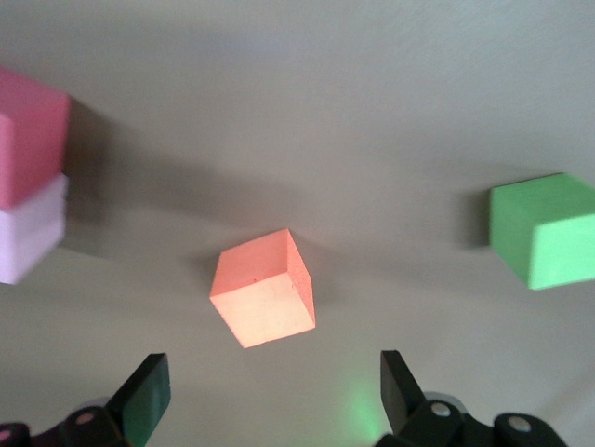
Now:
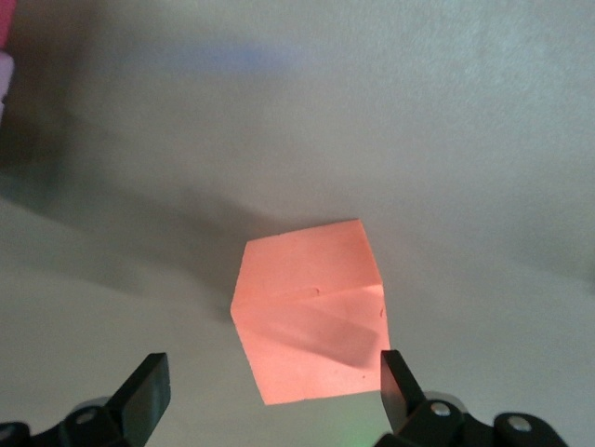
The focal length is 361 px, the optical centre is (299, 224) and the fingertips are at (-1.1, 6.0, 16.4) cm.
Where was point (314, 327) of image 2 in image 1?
[259, 300]
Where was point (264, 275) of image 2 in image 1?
[228, 273]
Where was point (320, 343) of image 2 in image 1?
[264, 309]
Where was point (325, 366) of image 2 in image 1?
[272, 321]
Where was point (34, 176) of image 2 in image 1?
[87, 233]
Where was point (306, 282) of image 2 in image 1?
[249, 275]
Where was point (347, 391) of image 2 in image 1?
[289, 334]
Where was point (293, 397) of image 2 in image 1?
[259, 341]
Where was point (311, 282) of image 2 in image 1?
[252, 275]
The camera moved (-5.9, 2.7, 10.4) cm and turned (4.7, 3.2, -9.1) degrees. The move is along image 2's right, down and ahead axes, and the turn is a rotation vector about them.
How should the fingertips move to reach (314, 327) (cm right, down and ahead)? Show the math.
In image 1: (259, 300)
Lens distortion: small
With the camera's turn undone = (259, 300) rotated by (-4.7, -3.2, 9.1) degrees = (223, 323)
Parallax in x = 223 - 314 = -91 px
Pixels from centre = 223 - 299 = -76 px
Depth = (focal length · move right - pixels from centre · move ahead) / parallax = (361 · (-5.9) - (-76) · 10.4) / (-91) = (-2129.9 - (-790.4)) / (-91) = -1339.5 / (-91) = 14.7 cm
Right of the camera = (x - centre x) · depth / focal length = (314 - 299) · 14.7 / 361 = 0.6 cm
Down from the camera = (y - centre y) · depth / focal length = (327 - 224) · 14.7 / 361 = 4.2 cm
From the fingertips = (right, down, depth) - fingertips = (0.6, 4.2, 14.7) - (-1.1, 6.0, 16.4) = (1.7, -1.8, -1.7) cm
Between the fingers? no
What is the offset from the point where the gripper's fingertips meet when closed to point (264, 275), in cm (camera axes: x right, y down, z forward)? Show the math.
In image 1: (228, 273)
Lens distortion: small
With the camera's turn undone = (228, 273) rotated by (-4.7, -3.2, 9.1) degrees = (196, 290)
Parallax in x = 196 - 264 = -68 px
Pixels from centre = 196 - 299 = -103 px
Depth = (focal length · move right - pixels from centre · move ahead) / parallax = (361 · (-5.9) - (-103) · 10.4) / (-68) = (-2129.9 - (-1071.2)) / (-68) = -1058.7 / (-68) = 15.6 cm
Right of the camera = (x - centre x) · depth / focal length = (264 - 299) · 15.6 / 361 = -1.5 cm
Down from the camera = (y - centre y) · depth / focal length = (275 - 224) · 15.6 / 361 = 2.2 cm
From the fingertips = (right, down, depth) - fingertips = (-1.5, 2.2, 15.6) - (-1.1, 6.0, 16.4) = (-0.4, -3.8, -0.8) cm
Between the fingers? no
